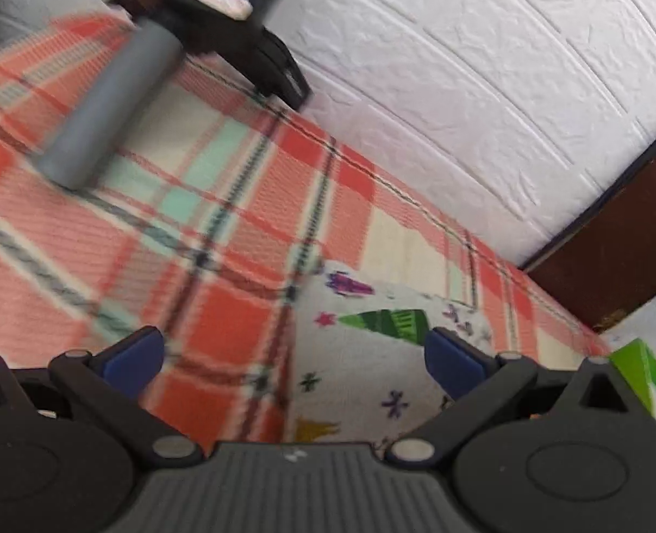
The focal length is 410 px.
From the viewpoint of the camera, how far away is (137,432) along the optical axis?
0.062m

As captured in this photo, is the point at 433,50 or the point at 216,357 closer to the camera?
the point at 216,357

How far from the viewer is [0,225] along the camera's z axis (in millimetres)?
128

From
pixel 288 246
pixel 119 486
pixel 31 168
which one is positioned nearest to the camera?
pixel 119 486

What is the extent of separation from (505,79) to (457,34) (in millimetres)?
52

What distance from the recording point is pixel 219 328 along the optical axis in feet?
0.539

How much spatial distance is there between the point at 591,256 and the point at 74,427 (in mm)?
431

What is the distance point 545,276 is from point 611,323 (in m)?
0.136

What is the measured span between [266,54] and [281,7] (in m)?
0.091

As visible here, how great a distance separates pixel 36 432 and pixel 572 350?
0.421 m

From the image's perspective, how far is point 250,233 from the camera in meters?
0.201

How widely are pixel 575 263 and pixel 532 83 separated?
0.192 meters

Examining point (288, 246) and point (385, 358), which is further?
point (288, 246)

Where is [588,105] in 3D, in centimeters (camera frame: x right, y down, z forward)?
(22.1, -12.7, 26.7)

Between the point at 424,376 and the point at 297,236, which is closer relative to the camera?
the point at 424,376

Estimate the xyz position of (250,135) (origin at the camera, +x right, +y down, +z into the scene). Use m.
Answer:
(-0.049, -0.083, 0.245)

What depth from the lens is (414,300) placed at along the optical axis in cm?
18.5

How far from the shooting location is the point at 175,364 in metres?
0.147

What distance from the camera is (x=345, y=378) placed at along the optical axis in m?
0.150

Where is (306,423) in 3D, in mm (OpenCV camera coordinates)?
(-7, 59, 143)

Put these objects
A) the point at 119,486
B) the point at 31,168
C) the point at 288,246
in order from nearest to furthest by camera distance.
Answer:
the point at 119,486 < the point at 31,168 < the point at 288,246

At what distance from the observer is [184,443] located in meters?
0.062

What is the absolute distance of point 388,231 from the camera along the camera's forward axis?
0.901ft
